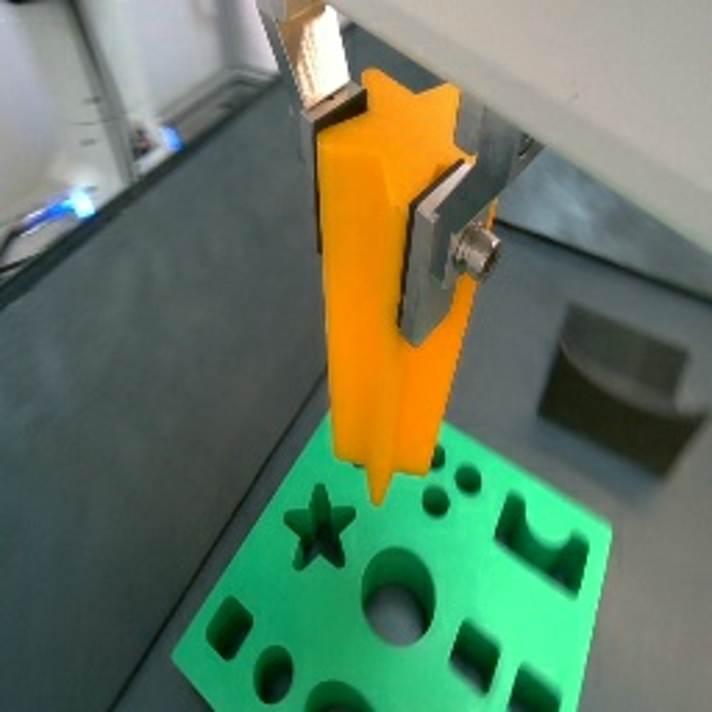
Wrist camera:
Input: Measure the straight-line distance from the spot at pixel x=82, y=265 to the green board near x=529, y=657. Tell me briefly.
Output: Close to 38.6 centimetres.
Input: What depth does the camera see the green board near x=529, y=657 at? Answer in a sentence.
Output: The green board near x=529, y=657 sits about 28.0 centimetres away.
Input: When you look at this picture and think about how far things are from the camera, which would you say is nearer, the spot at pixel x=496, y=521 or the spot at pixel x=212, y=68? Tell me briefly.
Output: The spot at pixel x=496, y=521.
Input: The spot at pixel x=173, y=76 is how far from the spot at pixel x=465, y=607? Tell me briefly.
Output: Just about 98.4 centimetres.
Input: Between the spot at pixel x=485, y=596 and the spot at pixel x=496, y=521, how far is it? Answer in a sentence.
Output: The distance is about 4.6 centimetres.
